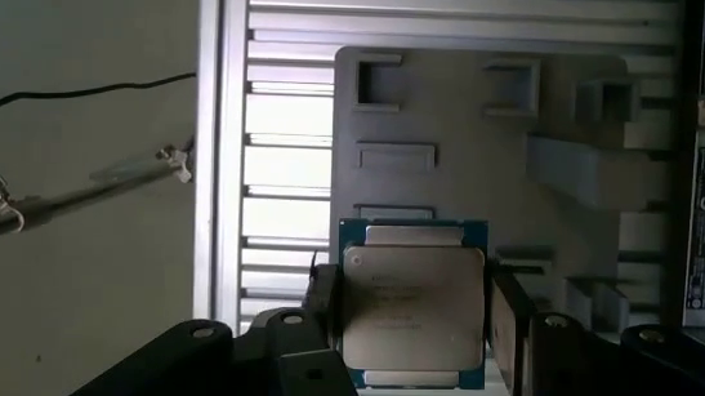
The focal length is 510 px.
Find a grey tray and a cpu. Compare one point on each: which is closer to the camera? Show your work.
Grey tray: at (474, 108), depth ≈ 37.8 cm
Cpu: at (413, 296), depth ≈ 15.5 cm
Compare the depths: 15.5 < 37.8
Answer: cpu
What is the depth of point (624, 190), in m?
0.242
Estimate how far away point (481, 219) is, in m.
0.377
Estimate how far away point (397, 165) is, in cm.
37.2
